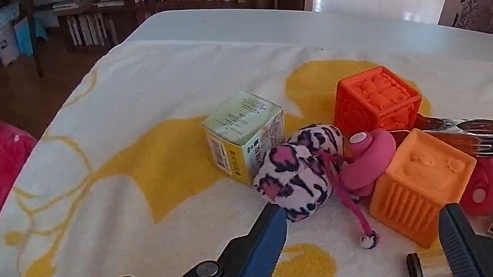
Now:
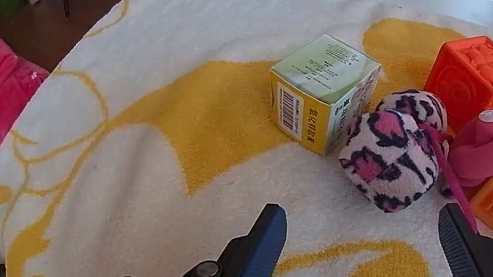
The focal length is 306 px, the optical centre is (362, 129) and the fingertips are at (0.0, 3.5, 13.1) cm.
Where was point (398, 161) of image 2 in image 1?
[291, 182]
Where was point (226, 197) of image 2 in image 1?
[182, 223]
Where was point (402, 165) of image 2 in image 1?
[294, 184]
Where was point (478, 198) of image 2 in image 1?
[374, 205]
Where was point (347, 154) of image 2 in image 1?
[257, 181]
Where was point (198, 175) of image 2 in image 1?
[161, 208]
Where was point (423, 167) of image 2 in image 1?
[311, 184]
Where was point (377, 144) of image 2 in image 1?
[275, 171]
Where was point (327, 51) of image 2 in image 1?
[242, 105]
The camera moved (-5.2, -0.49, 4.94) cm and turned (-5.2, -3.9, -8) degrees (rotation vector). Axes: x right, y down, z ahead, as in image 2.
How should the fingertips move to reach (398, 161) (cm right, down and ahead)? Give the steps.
Same point in image 1: (291, 182)
Lens distortion: small
With the camera's turn undone = (291, 182) rotated by (5.2, 3.9, 8) degrees = (309, 145)
Disparity in x = 309 - 398 = -89 px
Pixels from centre = 309 - 362 = -53 px
Depth = (focal length * move right - pixels from centre * move ahead) / disparity = (306 * (-5.2) - (-53) * 4.94) / (-89) = (-1591.2 - (-261.82)) / (-89) = -1329.38 / (-89) = 14.9 cm
Right of the camera = (x - centre x) * depth / focal length = (398 - 362) * 14.9 / 306 = 1.8 cm
Down from the camera = (y - centre y) * depth / focal length = (161 - 129) * 14.9 / 306 = 1.6 cm
From the fingertips = (right, down, depth) - fingertips = (1.8, 1.6, 14.9) - (0.0, 3.5, 13.1) = (1.8, -1.9, 1.8) cm
Between the fingers? no
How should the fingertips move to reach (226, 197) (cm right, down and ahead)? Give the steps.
Same point in image 1: (182, 223)
Lens distortion: too large to triangulate
Depth: about 15.2 cm
Right of the camera: about -7.4 cm
Down from the camera: about 3.7 cm
From the fingertips = (right, down, depth) - fingertips = (-7.4, 3.7, 15.2) - (0.0, 3.5, 13.1) = (-7.4, 0.2, 2.1) cm
Between the fingers? no
